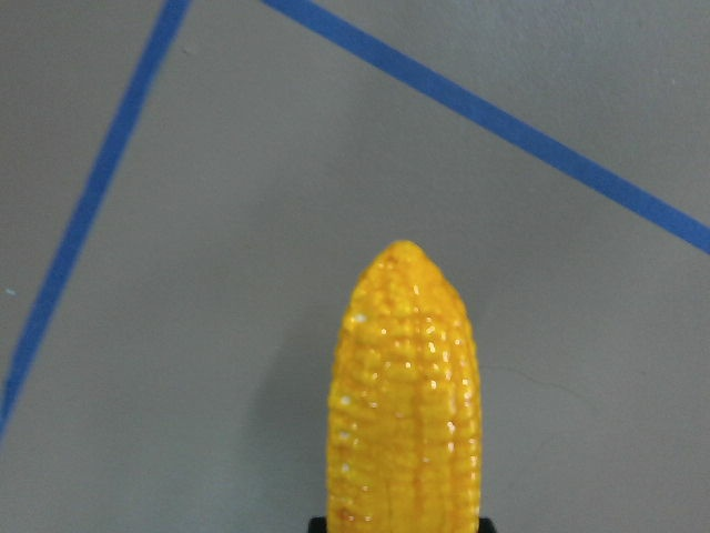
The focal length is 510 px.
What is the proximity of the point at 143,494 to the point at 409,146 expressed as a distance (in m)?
0.20

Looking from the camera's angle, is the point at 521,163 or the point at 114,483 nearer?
the point at 521,163

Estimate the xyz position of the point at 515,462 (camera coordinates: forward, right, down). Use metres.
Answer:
(0.230, 0.072, 0.088)

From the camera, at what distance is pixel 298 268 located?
8.74 inches

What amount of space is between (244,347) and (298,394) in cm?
3.2

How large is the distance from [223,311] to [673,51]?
0.21 metres

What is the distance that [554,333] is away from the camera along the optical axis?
0.22m

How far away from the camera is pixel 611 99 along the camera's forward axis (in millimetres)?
210

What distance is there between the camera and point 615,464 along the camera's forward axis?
23.0cm

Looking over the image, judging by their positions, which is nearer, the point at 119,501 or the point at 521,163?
the point at 521,163

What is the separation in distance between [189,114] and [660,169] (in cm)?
19.7

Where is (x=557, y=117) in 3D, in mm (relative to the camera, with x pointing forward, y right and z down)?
(211, 84, -61)

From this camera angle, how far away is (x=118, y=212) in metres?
0.22

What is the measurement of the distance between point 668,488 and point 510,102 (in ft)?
0.61

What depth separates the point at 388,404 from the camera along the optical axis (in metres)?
0.14

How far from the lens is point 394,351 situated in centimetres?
14.4

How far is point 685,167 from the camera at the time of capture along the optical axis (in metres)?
0.21

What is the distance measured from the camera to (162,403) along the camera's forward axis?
23.1cm

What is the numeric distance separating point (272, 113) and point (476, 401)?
0.14 meters

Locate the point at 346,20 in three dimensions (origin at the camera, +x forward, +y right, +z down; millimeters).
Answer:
(207, -3, -99)
